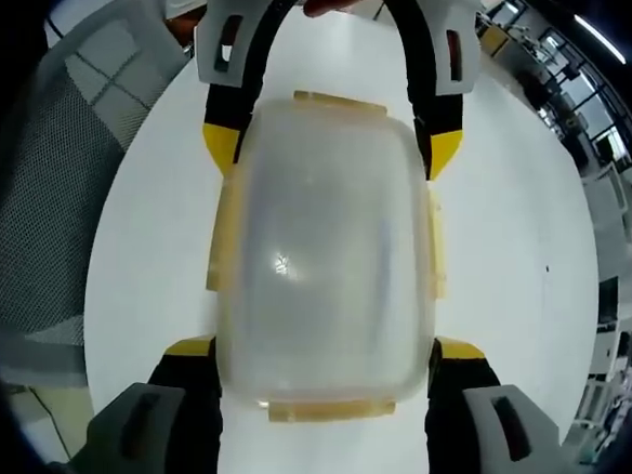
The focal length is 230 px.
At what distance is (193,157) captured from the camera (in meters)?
0.184

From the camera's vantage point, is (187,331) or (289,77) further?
(289,77)

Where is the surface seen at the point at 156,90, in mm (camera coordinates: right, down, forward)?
(-226, -208, 215)

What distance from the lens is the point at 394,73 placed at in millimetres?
261

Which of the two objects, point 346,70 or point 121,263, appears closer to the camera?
point 121,263

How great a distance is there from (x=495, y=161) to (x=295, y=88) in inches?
11.63

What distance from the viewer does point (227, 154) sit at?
0.370 ft

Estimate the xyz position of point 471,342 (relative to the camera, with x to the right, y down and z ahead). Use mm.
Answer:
(160, 109, 179)

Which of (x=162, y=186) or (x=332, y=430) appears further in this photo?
(x=162, y=186)

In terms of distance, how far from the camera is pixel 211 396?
6.0 centimetres

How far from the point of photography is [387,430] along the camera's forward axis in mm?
147

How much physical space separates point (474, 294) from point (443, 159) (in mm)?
159

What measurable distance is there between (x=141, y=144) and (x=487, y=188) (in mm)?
414

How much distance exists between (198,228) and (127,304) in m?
0.099

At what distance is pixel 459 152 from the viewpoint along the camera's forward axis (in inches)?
9.33

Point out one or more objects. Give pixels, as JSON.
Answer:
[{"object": "mesh office chair", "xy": [51, 214]}]

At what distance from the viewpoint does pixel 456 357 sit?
0.074 m

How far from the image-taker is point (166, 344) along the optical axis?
14.2 centimetres
